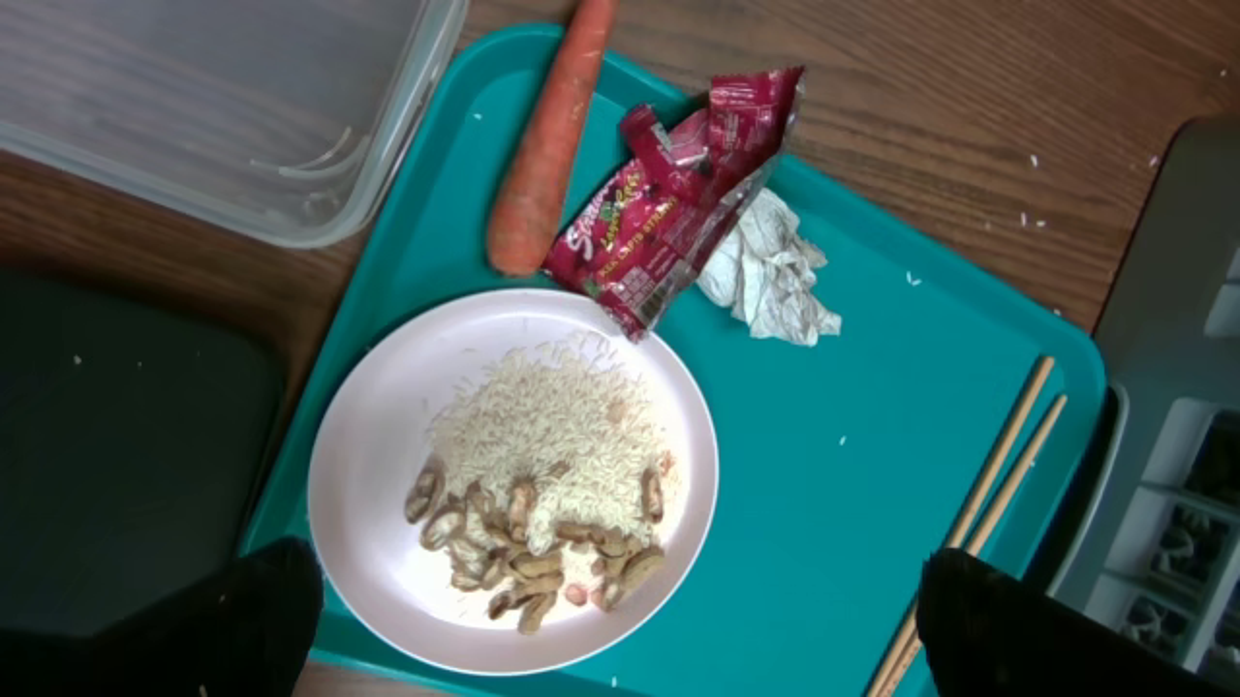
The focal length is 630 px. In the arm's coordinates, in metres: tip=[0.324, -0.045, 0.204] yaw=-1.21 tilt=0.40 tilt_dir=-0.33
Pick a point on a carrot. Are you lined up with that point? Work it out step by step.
Carrot: at (527, 210)
Going straight down, the gripper lands at: (503, 358)
Offset right in the image: about 0.010 m
Offset up in the image: about 0.066 m
Image right, in the arm's axes = (cos(yaw), sin(yaw)) = (cos(-1.21), sin(-1.21)) = (0.353, -0.936)
Image up, in the arm's axes = (-sin(yaw), cos(yaw)) = (0.936, 0.353)
Move = offset right * image right + offset up * image up = 0.010 * (0.353, -0.936) + 0.066 * (0.936, 0.353) = (0.065, 0.014) m
Goal = tip + move = (0.324, -0.045) + (0.065, 0.014) = (0.389, -0.031) m
Distance to move = sqrt(0.065^2 + 0.014^2) = 0.066 m
Lined up (within 0.02 m)? 0.066 >= 0.02, so no
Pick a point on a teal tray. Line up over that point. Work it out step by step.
Teal tray: at (777, 622)
Going straight down, the gripper lands at: (503, 358)
Offset right in the image: about 0.153 m
Offset up in the image: about -0.159 m
Image right, in the arm's axes = (cos(yaw), sin(yaw)) = (cos(-1.21), sin(-1.21)) = (0.353, -0.936)
Image up, in the arm's axes = (-sin(yaw), cos(yaw)) = (0.936, 0.353)
Move = offset right * image right + offset up * image up = 0.153 * (0.353, -0.936) + (-0.159) * (0.936, 0.353) = (-0.095, -0.199) m
Goal = tip + move = (0.324, -0.045) + (-0.095, -0.199) = (0.229, -0.244) m
Distance to move = sqrt((-0.095)^2 + (-0.199)^2) = 0.221 m
Lined up to begin with (within 0.02 m)? 0.221 >= 0.02, so no
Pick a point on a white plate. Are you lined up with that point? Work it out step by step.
White plate: at (372, 448)
Going straight down, the gripper lands at: (503, 358)
Offset right in the image: about -0.058 m
Offset up in the image: about -0.038 m
Image right, in the arm's axes = (cos(yaw), sin(yaw)) = (cos(-1.21), sin(-1.21)) = (0.353, -0.936)
Image up, in the arm's axes = (-sin(yaw), cos(yaw)) = (0.936, 0.353)
Move = offset right * image right + offset up * image up = -0.058 * (0.353, -0.936) + (-0.038) * (0.936, 0.353) = (-0.056, 0.041) m
Goal = tip + move = (0.324, -0.045) + (-0.056, 0.041) = (0.268, -0.004) m
Distance to move = sqrt((-0.056)^2 + 0.041^2) = 0.069 m
Lined up (within 0.02 m)? 0.069 >= 0.02, so no
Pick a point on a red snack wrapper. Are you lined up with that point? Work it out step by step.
Red snack wrapper: at (630, 252)
Going straight down, the gripper lands at: (503, 358)
Offset right in the image: about 0.057 m
Offset up in the image: about 0.049 m
Image right, in the arm's axes = (cos(yaw), sin(yaw)) = (cos(-1.21), sin(-1.21)) = (0.353, -0.936)
Image up, in the arm's axes = (-sin(yaw), cos(yaw)) = (0.936, 0.353)
Move = offset right * image right + offset up * image up = 0.057 * (0.353, -0.936) + 0.049 * (0.936, 0.353) = (0.066, -0.036) m
Goal = tip + move = (0.324, -0.045) + (0.066, -0.036) = (0.390, -0.081) m
Distance to move = sqrt(0.066^2 + (-0.036)^2) = 0.075 m
Lined up (within 0.02 m)? 0.075 >= 0.02, so no
